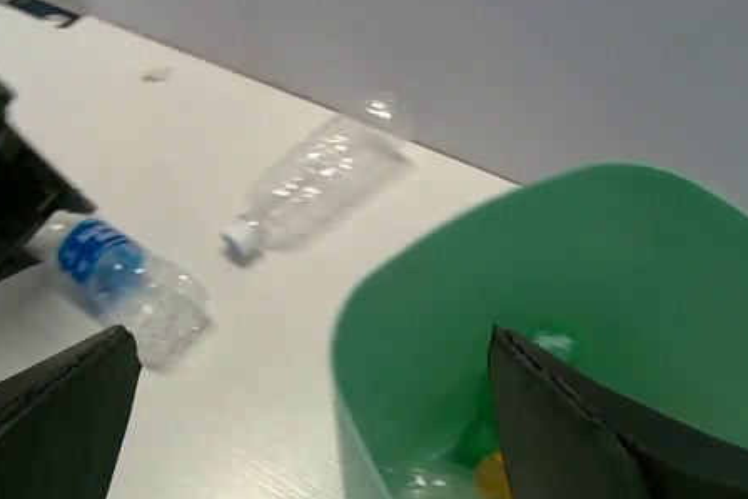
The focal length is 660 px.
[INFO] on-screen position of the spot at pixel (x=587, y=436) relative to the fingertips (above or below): below
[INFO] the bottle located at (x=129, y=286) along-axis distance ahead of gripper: 249 millimeters
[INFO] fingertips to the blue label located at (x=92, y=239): 409 millimeters
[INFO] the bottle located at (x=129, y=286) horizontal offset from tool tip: 170 millimeters left
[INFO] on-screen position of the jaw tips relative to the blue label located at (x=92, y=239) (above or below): below
